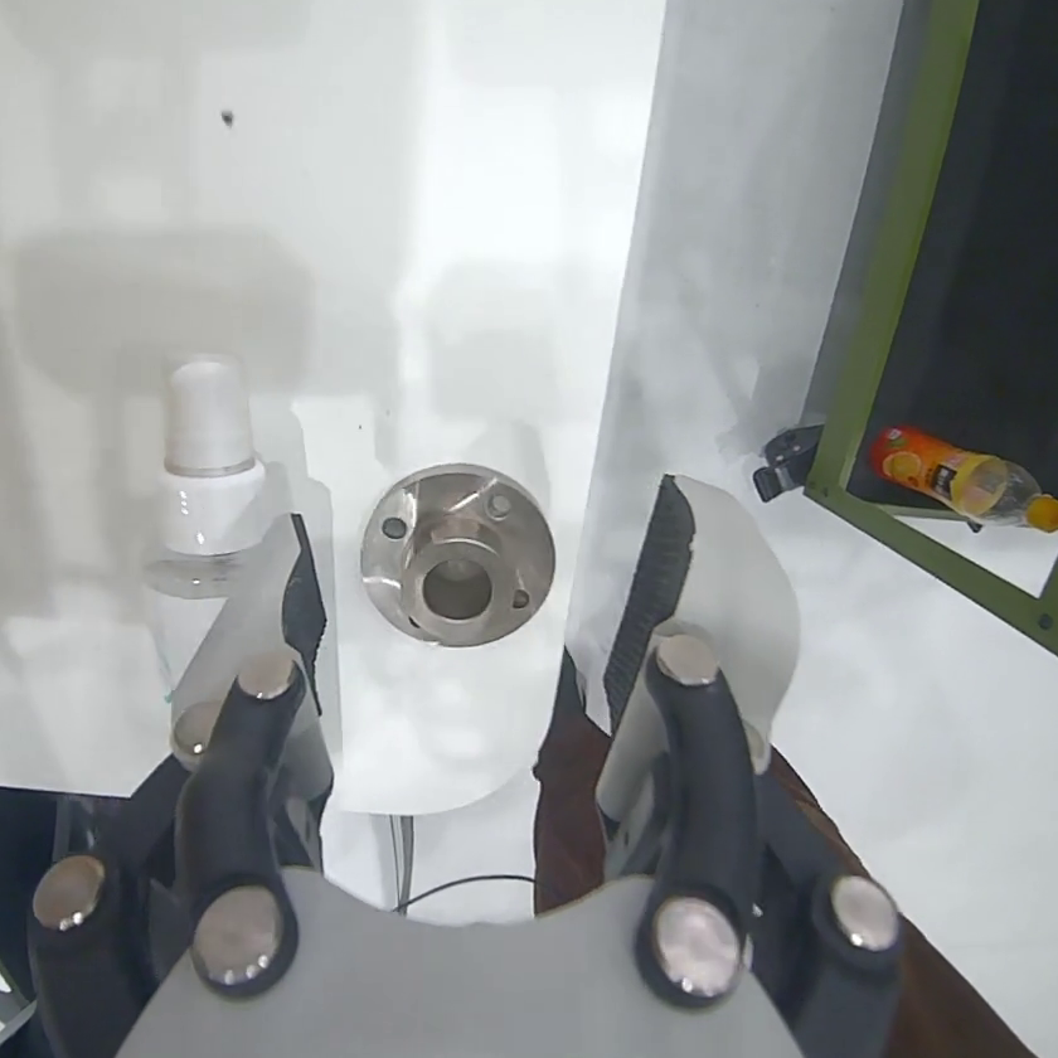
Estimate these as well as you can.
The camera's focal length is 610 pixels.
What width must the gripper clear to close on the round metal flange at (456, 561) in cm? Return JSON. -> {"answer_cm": 5.5}
